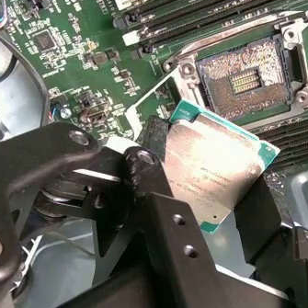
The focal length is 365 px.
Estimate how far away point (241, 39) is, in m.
0.241
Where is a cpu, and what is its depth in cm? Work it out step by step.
Position in the image: (209, 172)
Opposite edges: (169, 129), (244, 192)
Size in the image = √((244 - 169)² + (192 - 129)²) = 98 px
Actual size ≈ 4.1 cm
Depth = focal length × actual size / size in the image = 365 × 4.1 / 98 = 15.3 cm
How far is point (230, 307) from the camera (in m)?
0.071
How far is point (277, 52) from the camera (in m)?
0.245
